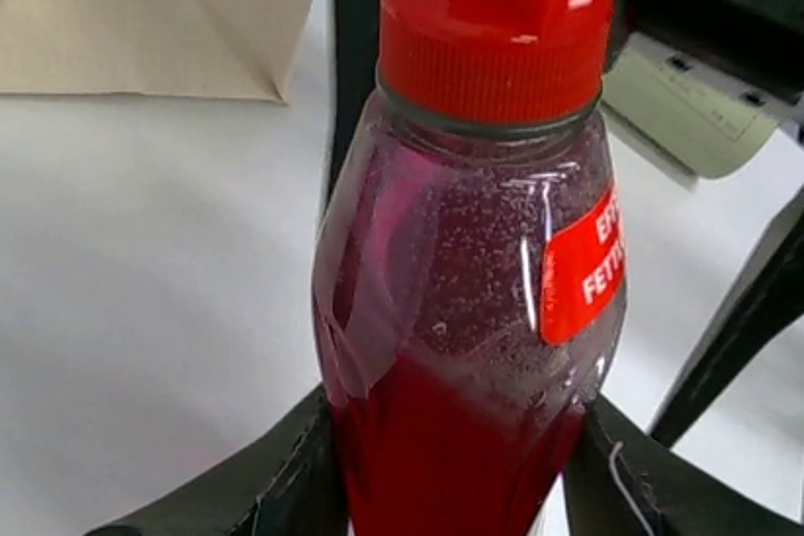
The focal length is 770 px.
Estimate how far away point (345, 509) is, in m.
0.13
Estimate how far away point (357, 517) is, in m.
0.14
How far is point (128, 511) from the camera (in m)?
0.25
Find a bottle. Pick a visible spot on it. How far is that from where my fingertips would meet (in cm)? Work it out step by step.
Where the fingertips would meet: at (464, 401), depth ≈ 14.9 cm
Bottle: at (468, 315), depth ≈ 10.5 cm
Forward = object depth − fingertip depth = 10.5 − 14.9 = -4.4 cm
Right of the fingertips ≈ 0.1 cm
Down from the fingertips ≈ -1.7 cm
Total distance = √(forward² + right² + down²) = √((-4.4)² + 0.1² + (-1.7)²) = 4.7 cm
